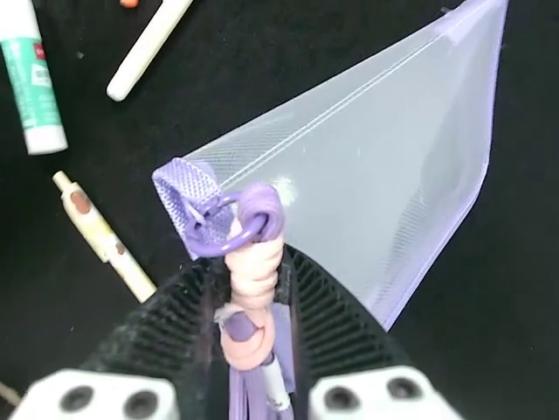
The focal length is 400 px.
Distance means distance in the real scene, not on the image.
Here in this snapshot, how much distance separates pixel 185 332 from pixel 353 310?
4.2 centimetres

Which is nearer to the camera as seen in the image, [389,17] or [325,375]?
[325,375]

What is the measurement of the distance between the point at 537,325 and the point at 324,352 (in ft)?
0.941

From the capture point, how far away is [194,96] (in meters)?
0.250

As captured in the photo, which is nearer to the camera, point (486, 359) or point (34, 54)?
point (34, 54)

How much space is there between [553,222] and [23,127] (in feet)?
1.168

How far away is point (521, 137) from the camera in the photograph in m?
0.280

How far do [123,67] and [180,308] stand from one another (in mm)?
185

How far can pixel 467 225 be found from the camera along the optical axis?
0.283 metres

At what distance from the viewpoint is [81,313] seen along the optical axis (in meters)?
0.256

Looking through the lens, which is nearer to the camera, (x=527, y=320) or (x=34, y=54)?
(x=34, y=54)

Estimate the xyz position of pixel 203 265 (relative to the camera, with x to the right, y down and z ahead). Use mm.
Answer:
(-21, 18, 119)

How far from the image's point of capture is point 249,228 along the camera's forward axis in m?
0.110

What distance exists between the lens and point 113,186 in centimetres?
24.9

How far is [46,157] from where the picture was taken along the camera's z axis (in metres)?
0.242

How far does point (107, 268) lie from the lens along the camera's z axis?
0.838ft

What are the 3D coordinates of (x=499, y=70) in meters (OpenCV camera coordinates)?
(0.154, -0.092, 0.272)
